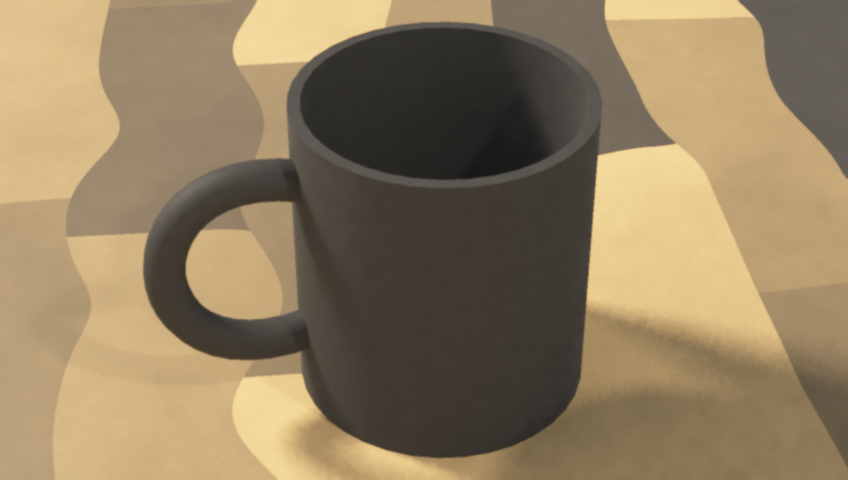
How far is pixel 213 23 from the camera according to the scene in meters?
0.558

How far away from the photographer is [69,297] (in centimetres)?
43.7

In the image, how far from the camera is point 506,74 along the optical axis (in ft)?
1.308

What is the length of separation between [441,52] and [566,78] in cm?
3.5

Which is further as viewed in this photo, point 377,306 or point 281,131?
point 281,131

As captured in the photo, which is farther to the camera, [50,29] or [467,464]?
[50,29]

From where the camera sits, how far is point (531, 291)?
14.35 inches

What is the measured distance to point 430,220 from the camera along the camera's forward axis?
34.6 centimetres

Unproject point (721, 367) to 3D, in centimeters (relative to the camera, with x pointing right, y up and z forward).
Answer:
(7.6, -3.3, 41.4)

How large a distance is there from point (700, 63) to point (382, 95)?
0.170m

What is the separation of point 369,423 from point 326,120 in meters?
0.074

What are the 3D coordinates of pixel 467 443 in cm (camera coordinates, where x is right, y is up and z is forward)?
(1.0, -4.8, 38.5)

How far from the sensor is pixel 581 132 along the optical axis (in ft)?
1.173

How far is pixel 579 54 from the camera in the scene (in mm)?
542

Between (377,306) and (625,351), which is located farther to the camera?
(625,351)

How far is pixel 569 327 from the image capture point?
384mm

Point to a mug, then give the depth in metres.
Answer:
(415,262), 0.353 metres

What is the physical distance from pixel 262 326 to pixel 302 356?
19mm
